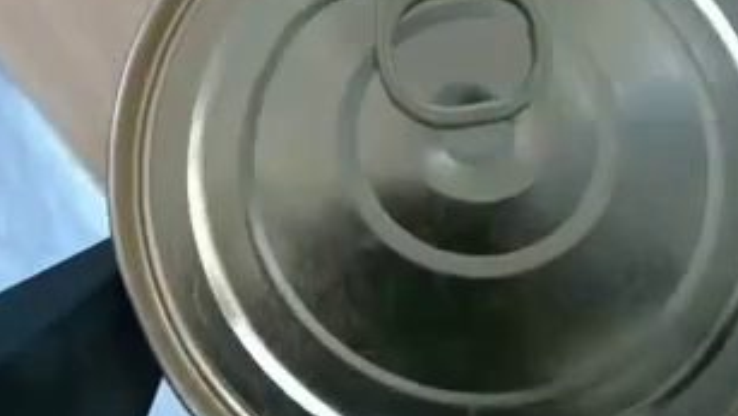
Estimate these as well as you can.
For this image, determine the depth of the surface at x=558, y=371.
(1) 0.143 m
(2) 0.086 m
2
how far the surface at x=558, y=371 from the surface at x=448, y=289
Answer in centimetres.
1.5 cm
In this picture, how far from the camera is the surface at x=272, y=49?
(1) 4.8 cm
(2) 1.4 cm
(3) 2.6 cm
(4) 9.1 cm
4
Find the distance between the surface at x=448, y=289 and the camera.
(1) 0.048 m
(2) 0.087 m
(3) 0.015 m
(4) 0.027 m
2
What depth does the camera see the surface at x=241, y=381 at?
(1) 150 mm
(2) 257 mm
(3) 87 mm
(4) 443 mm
3
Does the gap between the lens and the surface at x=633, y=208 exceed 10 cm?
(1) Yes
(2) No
2
